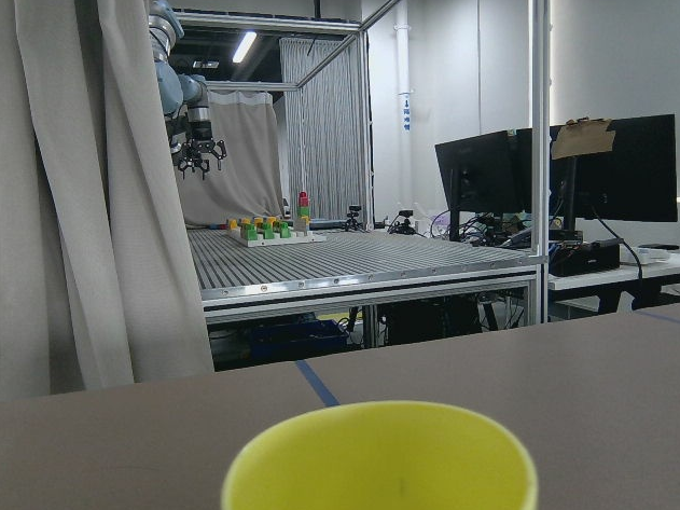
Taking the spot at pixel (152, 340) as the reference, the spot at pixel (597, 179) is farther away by 71.3 centimeters.
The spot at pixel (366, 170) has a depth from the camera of 234.3 centimeters.
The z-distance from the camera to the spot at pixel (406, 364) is 44.0 centimeters.
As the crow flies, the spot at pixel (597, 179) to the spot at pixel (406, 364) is 147.0 centimeters.
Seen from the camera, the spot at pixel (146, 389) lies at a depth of 41.5 centimeters.
